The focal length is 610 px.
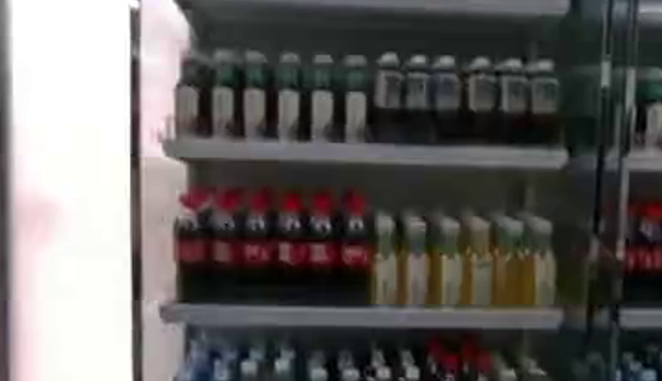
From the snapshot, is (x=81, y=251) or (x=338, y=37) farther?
(x=81, y=251)

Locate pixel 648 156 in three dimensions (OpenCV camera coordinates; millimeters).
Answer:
(713, -76, 1324)

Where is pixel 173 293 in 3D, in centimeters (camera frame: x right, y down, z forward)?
(-35.5, 23.6, 137.7)

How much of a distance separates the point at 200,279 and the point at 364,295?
36.4 centimetres

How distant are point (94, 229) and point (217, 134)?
2.666ft

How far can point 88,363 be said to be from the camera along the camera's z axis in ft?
6.422

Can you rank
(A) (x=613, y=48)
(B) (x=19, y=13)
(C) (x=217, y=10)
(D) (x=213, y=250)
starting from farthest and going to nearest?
1. (B) (x=19, y=13)
2. (C) (x=217, y=10)
3. (D) (x=213, y=250)
4. (A) (x=613, y=48)

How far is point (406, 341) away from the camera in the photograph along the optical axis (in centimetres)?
152.2

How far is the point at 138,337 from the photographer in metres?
1.223

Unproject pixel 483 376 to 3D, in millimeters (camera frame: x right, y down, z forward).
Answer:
(343, 419, 1318)

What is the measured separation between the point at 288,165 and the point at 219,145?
34.1 centimetres

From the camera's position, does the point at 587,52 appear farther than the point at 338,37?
No

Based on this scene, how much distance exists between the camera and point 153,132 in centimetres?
129.2

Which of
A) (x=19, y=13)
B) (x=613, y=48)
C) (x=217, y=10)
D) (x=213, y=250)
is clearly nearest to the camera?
(x=613, y=48)

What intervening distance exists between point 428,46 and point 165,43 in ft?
2.186

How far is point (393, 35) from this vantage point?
1.584 meters

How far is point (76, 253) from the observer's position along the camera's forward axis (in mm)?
1946

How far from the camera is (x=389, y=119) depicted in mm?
1366

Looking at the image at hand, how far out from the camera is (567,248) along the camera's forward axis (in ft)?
4.303

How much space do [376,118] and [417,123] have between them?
0.300ft

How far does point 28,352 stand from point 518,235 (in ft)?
5.174

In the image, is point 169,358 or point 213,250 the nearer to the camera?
point 213,250

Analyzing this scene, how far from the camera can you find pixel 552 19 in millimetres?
1404
